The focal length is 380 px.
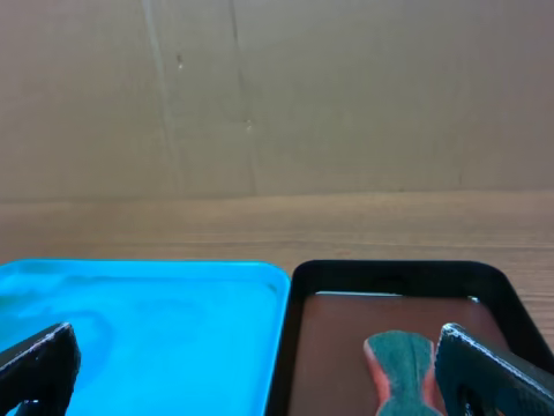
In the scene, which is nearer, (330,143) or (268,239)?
(268,239)

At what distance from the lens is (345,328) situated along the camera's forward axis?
345 mm

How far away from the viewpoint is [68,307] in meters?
0.413

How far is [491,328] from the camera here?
1.082 ft

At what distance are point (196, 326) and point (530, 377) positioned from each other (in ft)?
1.104

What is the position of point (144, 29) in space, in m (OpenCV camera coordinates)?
(-0.211, -0.284, 0.580)

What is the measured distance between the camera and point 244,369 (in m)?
0.317

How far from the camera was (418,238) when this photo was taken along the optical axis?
1.576ft

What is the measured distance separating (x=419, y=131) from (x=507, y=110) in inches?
4.60

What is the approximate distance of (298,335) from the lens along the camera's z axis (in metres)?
0.340

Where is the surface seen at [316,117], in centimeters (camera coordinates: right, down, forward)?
(6.1, -14.2, 59.1)

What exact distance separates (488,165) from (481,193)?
0.043 meters

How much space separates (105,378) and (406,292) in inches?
11.48

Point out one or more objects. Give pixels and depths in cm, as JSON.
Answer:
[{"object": "cardboard wall", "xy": [259, 94], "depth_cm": 59.2}]

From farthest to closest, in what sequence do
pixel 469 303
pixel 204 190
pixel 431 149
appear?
pixel 204 190
pixel 431 149
pixel 469 303

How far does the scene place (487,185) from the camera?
0.588 meters

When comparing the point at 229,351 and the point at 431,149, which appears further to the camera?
the point at 431,149

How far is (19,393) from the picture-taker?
0.229 ft
